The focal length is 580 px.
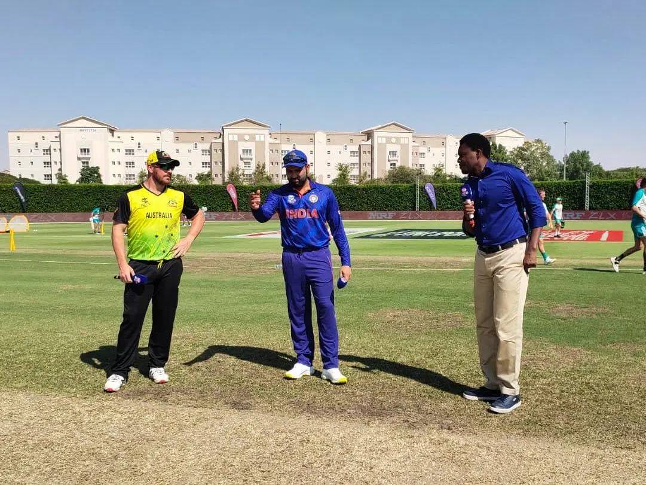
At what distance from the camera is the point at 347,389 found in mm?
5263

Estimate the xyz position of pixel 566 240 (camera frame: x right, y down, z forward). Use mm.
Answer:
(10073, -74, 24727)

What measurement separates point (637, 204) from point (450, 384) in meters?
9.68

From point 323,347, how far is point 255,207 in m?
1.49

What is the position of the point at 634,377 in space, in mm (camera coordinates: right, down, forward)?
(2893, 1259, 5587)

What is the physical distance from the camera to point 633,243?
23.1m

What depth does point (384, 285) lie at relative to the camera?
460 inches

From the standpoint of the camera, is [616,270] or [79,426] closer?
[79,426]

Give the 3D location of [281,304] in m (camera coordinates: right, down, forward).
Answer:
(-0.69, 1.03, 9.60)

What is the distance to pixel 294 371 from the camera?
5533 mm

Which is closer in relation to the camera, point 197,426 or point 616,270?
point 197,426

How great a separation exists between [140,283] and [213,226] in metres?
36.8

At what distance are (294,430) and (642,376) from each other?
11.4ft

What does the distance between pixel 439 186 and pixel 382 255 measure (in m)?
38.1

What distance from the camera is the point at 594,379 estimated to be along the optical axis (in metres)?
5.54

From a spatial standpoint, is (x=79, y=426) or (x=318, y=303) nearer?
(x=79, y=426)

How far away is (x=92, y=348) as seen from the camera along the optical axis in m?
6.61

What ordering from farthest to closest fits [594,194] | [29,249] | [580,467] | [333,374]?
[594,194]
[29,249]
[333,374]
[580,467]

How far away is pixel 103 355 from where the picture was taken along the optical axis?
6320 millimetres

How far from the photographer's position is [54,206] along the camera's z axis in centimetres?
5342

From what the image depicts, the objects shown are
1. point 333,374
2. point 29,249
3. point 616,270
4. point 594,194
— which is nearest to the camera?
point 333,374

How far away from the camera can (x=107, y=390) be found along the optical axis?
200 inches

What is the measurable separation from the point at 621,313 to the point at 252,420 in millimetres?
6553
